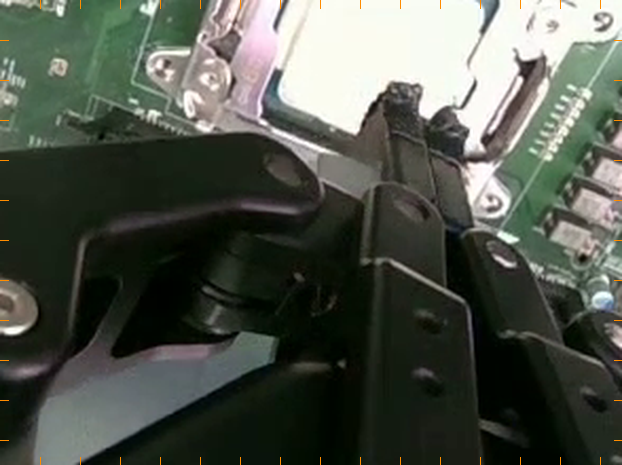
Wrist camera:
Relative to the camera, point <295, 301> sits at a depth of 0.112 meters.
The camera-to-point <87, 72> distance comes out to 0.218 meters.
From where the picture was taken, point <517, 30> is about 0.196 meters away.
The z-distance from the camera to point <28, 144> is 0.231 meters.
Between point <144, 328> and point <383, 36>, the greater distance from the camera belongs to point <383, 36>.
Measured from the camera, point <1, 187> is 0.085 meters away.
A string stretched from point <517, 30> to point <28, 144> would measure 0.132 meters.
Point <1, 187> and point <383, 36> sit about 0.129 meters from each other.
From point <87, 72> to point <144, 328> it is 0.130 meters.
